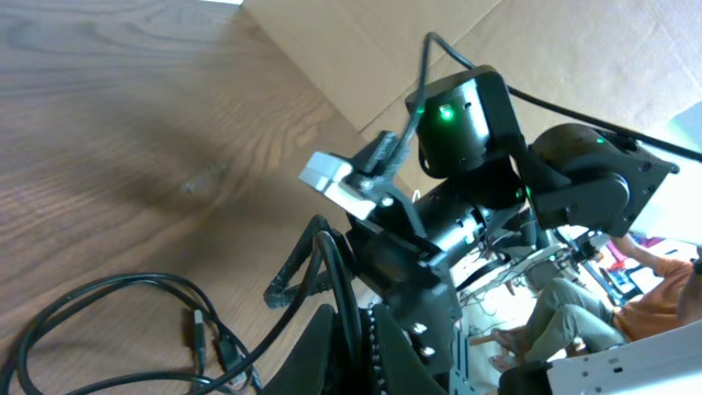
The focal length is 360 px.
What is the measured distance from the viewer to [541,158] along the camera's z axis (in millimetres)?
256

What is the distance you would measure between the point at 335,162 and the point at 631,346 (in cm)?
36.6

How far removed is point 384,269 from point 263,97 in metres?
0.525

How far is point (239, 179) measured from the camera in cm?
47.5

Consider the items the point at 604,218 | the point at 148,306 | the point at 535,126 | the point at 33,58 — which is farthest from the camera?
the point at 535,126

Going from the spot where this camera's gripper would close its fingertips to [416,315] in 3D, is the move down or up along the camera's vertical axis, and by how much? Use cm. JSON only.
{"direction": "down", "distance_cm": 2.8}

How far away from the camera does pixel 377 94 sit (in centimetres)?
83.7

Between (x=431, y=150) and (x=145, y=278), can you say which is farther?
(x=145, y=278)

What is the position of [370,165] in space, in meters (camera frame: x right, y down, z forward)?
(0.009, -0.019, 0.204)

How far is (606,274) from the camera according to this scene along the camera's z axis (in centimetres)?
242.0

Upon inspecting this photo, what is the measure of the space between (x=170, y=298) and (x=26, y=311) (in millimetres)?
97

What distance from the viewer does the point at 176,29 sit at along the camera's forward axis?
577mm

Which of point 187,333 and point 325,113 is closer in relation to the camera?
point 187,333

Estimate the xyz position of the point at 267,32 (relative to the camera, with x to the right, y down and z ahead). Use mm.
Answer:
(-206, -392, 842)

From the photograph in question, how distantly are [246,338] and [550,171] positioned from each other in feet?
0.995

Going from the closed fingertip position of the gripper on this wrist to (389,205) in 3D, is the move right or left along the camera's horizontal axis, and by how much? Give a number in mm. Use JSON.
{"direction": "right", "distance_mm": 23}

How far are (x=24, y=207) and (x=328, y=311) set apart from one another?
1.035 feet

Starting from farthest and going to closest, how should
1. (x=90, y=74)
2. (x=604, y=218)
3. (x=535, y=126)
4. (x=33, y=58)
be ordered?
(x=535, y=126) > (x=90, y=74) > (x=33, y=58) > (x=604, y=218)

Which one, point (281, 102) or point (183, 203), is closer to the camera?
point (183, 203)

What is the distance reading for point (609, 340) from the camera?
1606mm

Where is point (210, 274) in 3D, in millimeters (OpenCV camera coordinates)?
(-145, 78, 359)

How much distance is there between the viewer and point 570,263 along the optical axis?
81.46 inches

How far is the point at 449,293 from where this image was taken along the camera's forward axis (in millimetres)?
205

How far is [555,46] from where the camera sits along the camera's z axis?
0.711m

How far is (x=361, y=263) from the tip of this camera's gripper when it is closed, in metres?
0.146

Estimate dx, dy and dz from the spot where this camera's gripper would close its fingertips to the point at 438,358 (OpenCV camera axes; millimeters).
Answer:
(49, 58, 108)

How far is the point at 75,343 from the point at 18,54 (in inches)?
11.71
